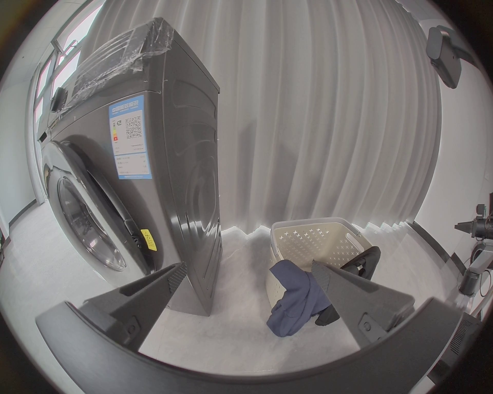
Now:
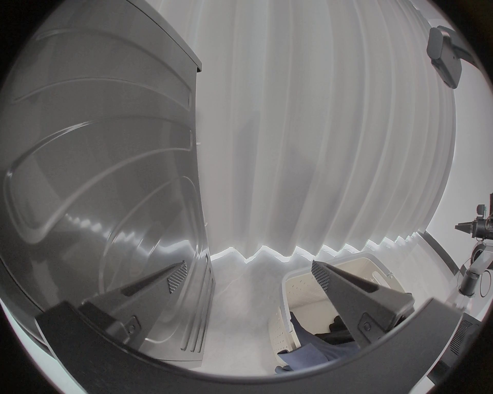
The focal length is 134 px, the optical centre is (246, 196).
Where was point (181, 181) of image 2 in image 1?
[212, 160]
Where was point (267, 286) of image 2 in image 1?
[264, 255]
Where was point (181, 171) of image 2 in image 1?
[212, 154]
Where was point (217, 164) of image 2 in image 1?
[227, 156]
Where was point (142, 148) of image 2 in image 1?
[202, 138]
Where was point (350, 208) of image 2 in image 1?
[331, 193]
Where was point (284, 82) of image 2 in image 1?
[275, 97]
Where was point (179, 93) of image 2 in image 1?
[212, 111]
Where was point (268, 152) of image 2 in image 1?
[263, 147]
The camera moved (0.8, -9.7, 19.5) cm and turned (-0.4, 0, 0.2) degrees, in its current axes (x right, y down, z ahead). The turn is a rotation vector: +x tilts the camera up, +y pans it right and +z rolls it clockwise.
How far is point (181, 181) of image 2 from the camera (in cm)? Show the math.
Match in image 1: (212, 160)
Lens distortion: small
Corrected for the turn = (212, 160) rotated by (0.4, 0, -0.2) degrees = (212, 159)
Shift in x = 212 - 181 = 31 px
Pixels from centre = 212 - 246 = -34 px
Depth = (focal length * move right - pixels from centre * move ahead) / shift = (134 * 0.8 - (-34) * 19.5) / 31 = (107.2 - (-663)) / 31 = 770.2 / 31 = 24.8 cm
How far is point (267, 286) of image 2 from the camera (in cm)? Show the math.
Match in image 1: (264, 255)
Lens distortion: too large to triangulate
Depth by eye ≈ 58.4 cm
